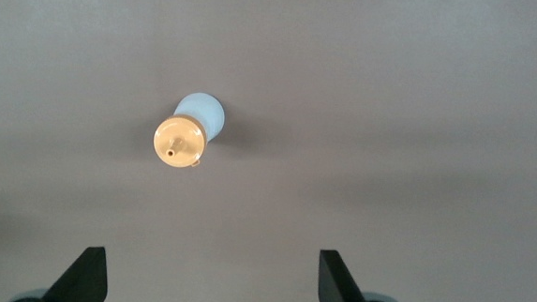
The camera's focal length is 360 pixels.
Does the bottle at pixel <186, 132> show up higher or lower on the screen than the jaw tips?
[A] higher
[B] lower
A
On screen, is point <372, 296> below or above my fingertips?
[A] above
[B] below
B
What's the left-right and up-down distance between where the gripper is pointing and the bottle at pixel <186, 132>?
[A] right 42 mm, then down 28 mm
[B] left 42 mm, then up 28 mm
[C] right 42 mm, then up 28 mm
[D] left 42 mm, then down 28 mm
B
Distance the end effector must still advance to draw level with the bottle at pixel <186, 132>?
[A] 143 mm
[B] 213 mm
B
